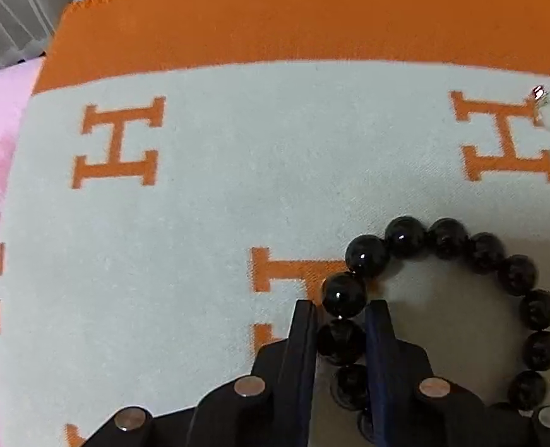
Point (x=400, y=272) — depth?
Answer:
Approx. 13.5 centimeters.
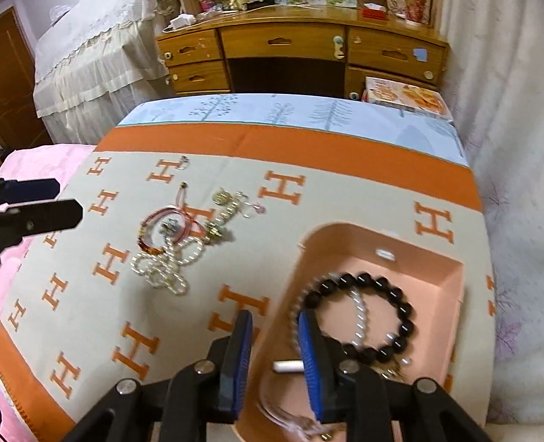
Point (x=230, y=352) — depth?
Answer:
Approx. 8.3 centimeters.
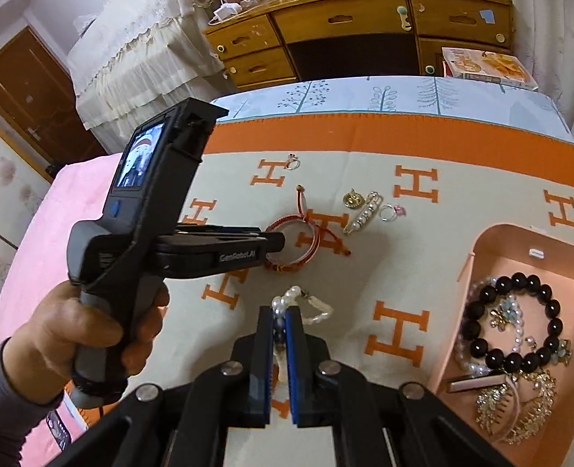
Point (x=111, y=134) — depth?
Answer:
Approx. 170.4 centimeters.
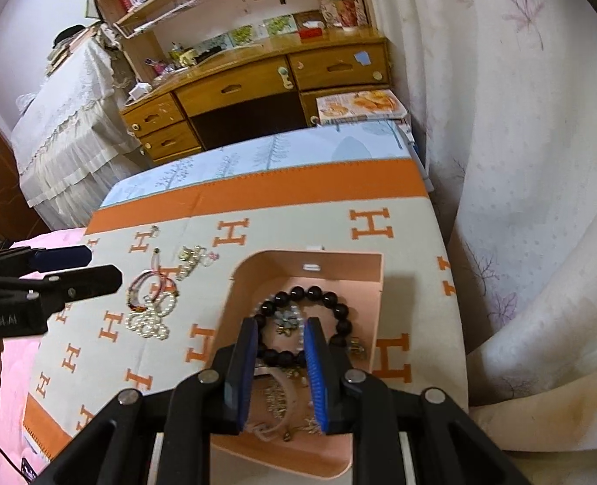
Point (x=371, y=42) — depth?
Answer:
Approx. 68.9 centimeters.
